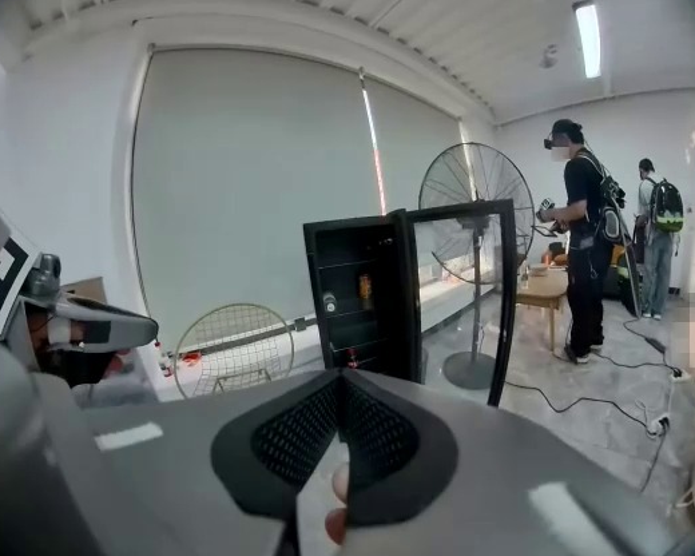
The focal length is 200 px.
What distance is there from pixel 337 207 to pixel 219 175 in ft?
2.64

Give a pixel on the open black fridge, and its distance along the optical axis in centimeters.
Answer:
(386, 317), 97.7 centimeters

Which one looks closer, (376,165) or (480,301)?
(480,301)

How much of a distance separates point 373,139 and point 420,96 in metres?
1.05

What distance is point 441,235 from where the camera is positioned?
2.228ft

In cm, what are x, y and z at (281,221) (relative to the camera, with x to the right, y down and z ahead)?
(-42.1, -36.2, 121.8)

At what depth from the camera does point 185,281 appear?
963mm

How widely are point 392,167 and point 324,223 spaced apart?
4.276ft

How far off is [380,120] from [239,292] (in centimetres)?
181.4

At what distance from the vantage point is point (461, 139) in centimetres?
220.3

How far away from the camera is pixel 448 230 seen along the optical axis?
2.176 feet

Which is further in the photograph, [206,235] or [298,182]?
[298,182]

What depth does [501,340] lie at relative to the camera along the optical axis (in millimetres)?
602

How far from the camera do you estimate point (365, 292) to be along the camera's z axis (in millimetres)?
1032

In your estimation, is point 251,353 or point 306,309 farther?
point 306,309

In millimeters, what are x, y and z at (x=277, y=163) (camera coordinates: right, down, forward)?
(-451, -742, 1156)

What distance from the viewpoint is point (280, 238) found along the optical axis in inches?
48.31

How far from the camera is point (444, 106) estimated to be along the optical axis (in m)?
1.91
